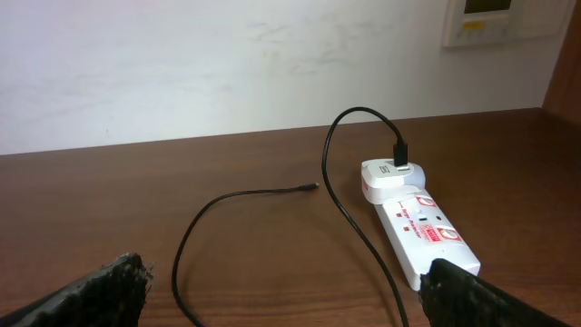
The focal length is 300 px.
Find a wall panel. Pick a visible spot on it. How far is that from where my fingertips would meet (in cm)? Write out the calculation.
Where the fingertips would meet: pixel (287, 270), depth ≈ 9.5 cm
Wall panel: pixel (491, 18), depth ≈ 53.2 cm
Ahead = object depth − fingertip depth = 53.2 − 9.5 = 43.7 cm
Right of the fingertips ≈ 37.2 cm
Down from the fingertips ≈ -29.7 cm
Straight-line distance = √(ahead² + right² + down²) = √(43.7² + 37.2² + (-29.7)²) = 64.6 cm
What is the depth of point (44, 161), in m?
0.592
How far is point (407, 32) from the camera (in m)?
0.548
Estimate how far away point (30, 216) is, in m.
0.431
